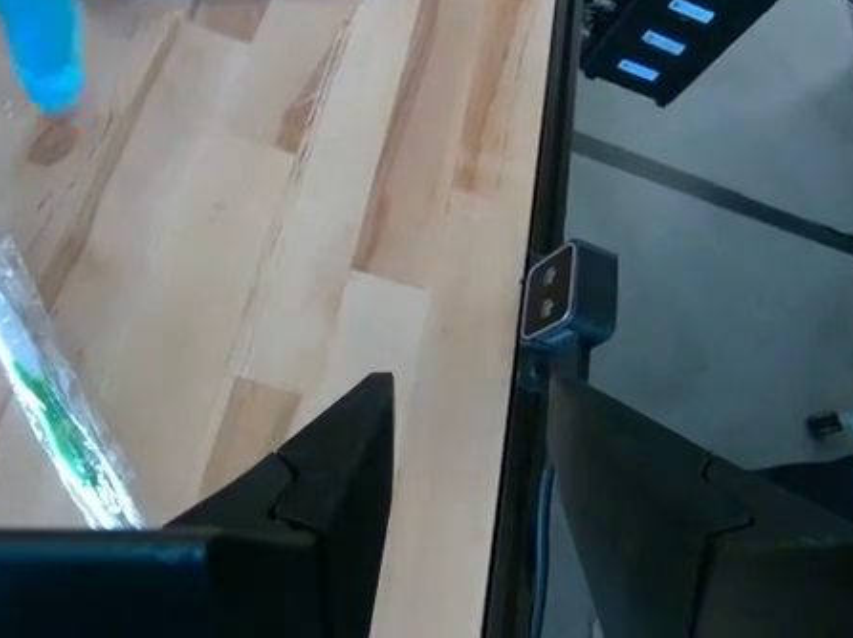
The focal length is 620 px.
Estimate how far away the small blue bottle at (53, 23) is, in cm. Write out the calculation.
Real size ≈ 2.1 cm
Edges: (8, 37), (80, 15)
Size in the image = √((80 − 8)² + (37 − 15)²) = 75 px
Depth = focal length × real size / size in the image = 620 × 2.1 / 75 = 17.4 cm
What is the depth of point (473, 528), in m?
0.285
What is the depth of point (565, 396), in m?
0.098
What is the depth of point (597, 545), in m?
0.082
